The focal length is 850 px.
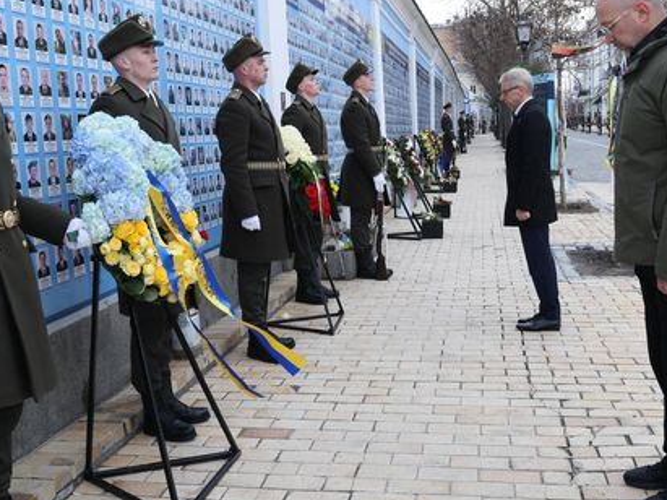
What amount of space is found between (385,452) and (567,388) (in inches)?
59.2

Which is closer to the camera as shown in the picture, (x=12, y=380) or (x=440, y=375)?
(x=12, y=380)

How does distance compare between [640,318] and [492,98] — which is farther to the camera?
[492,98]

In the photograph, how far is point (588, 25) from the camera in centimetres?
2128

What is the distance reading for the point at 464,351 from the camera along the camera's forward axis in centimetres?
623

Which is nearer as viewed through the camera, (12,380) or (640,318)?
(12,380)

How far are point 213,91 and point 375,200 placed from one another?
2.37 metres

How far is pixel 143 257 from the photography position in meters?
3.53

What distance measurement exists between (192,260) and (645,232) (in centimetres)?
192

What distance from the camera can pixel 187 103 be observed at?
259 inches

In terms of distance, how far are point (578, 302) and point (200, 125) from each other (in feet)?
12.2

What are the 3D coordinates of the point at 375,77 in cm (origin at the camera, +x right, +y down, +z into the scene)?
(84, -346, 1715)

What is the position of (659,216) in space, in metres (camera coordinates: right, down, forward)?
(1.29, -0.13, 3.37)

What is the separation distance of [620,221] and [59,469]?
2.74 meters

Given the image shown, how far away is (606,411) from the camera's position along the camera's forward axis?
477cm

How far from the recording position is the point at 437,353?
6220mm

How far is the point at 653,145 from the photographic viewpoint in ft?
11.1

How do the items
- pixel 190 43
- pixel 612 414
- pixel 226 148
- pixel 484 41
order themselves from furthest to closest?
pixel 484 41 > pixel 190 43 > pixel 226 148 > pixel 612 414

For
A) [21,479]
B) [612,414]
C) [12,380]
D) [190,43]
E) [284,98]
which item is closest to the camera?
[12,380]

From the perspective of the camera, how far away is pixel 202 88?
6892 millimetres

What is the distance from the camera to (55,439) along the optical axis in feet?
14.2

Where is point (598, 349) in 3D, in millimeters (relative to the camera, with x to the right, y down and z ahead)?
(1897, 717, 6090)

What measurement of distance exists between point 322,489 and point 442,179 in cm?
1777
